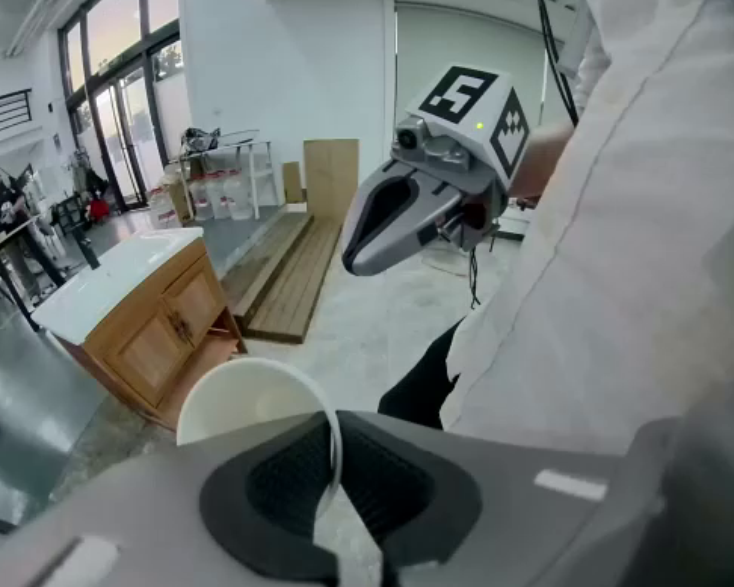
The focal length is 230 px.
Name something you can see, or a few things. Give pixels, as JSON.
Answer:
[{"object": "white cup", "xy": [251, 402]}]

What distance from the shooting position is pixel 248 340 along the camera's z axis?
1.255m

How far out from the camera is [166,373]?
58.2cm

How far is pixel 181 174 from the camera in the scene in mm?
1925

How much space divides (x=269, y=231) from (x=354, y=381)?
168.7cm

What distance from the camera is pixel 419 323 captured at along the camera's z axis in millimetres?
1493

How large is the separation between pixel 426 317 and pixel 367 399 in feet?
2.368

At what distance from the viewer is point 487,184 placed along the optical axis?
15.6cm

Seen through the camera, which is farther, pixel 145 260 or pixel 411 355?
pixel 411 355

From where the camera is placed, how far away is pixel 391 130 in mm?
2154

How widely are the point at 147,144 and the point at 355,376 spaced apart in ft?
15.083

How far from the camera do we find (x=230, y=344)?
3.443ft

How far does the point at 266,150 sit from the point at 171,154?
6.619 feet

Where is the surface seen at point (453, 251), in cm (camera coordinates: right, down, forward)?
(92.4, -44.9, 236.9)

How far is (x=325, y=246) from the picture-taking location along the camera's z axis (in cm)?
205.3

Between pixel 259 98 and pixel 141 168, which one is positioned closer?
pixel 259 98

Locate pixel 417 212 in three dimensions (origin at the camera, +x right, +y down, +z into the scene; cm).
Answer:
(4.0, -6.3, 17.1)

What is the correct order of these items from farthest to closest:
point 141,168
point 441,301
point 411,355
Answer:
point 141,168
point 441,301
point 411,355
